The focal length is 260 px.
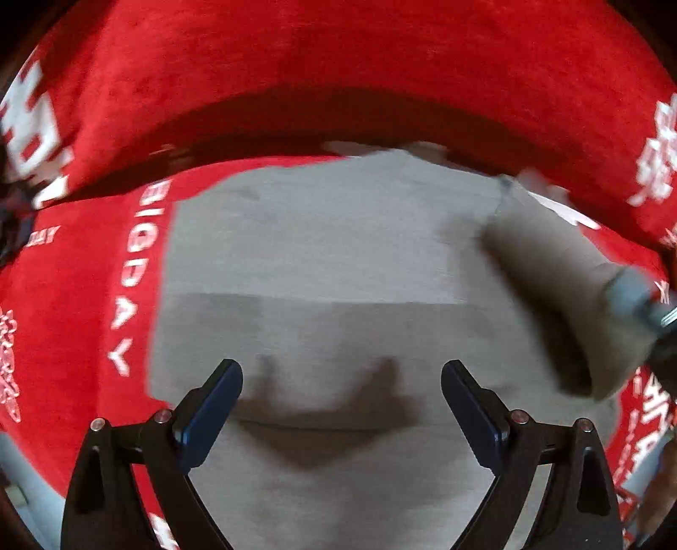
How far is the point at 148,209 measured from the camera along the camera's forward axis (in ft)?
0.730

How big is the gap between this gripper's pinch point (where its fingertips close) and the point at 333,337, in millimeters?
48

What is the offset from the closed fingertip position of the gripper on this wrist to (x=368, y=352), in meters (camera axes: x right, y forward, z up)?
(0.021, 0.046, -0.012)

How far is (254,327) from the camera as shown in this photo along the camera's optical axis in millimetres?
178

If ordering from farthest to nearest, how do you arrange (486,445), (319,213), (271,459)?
(319,213) > (271,459) > (486,445)

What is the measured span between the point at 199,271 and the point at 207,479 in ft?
0.552

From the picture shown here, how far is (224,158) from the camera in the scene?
0.231m

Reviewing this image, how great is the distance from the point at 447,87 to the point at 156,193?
30.6 centimetres

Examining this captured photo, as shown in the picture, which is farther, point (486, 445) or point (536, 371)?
point (536, 371)

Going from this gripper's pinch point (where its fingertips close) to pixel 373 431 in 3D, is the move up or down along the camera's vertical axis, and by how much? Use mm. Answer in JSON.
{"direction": "down", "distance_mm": 67}

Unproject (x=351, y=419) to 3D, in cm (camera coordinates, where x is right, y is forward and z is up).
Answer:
(0.9, 16.3, -9.1)

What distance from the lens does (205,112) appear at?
174 mm

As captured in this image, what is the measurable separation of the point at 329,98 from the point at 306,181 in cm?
7.7

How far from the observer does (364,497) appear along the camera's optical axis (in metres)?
0.145

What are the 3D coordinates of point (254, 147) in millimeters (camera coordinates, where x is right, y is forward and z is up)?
(-87, 234, 143)

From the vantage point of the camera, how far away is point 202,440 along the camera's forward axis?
0.231 feet

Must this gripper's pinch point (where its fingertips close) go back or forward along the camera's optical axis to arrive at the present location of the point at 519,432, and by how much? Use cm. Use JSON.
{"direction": "back", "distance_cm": 7.4}

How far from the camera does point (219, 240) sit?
0.196 meters

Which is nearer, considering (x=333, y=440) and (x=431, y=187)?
(x=333, y=440)

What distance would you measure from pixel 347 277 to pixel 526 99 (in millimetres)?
229

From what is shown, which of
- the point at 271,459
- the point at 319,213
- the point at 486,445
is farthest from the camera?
the point at 319,213

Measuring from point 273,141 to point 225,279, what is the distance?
152 millimetres

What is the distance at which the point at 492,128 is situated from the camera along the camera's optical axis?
182mm

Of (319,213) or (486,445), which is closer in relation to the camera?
(486,445)

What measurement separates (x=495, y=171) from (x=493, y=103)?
103mm

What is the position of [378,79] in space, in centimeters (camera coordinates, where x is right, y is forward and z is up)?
(3.1, 15.3, 15.9)

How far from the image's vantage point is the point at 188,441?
0.061 m
